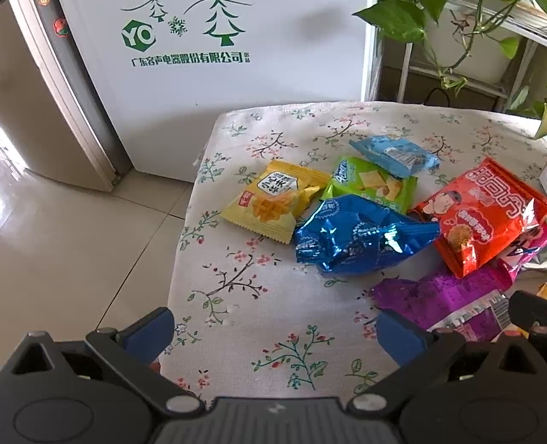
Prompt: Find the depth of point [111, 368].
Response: 7 centimeters.

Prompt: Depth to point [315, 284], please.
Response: 23 centimeters.

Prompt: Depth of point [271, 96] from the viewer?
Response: 42 centimeters.

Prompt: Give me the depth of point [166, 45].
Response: 40 centimeters.

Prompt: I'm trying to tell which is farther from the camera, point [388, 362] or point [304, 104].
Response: Point [304, 104].

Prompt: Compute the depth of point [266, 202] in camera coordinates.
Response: 26 centimeters.

